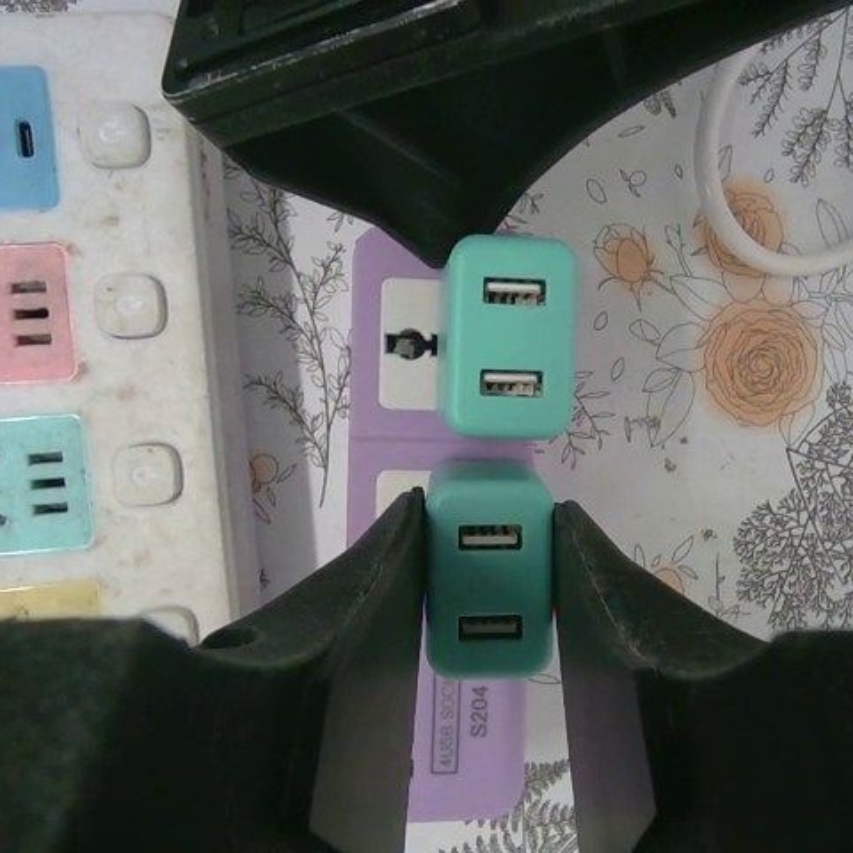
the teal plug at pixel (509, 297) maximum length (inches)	1.6
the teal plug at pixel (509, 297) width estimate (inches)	1.1
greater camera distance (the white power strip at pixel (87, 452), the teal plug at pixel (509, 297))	white power strip
